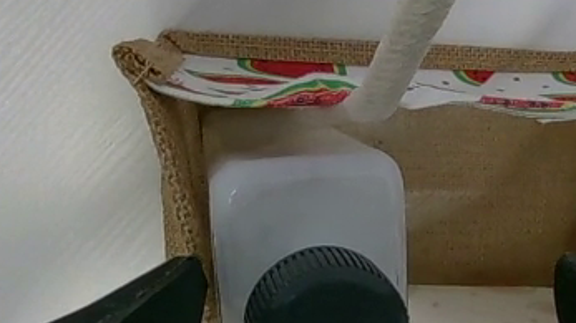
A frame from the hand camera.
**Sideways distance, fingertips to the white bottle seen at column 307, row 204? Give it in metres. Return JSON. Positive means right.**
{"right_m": -0.015}

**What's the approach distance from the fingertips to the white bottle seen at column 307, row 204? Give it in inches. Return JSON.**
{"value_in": 0.4}

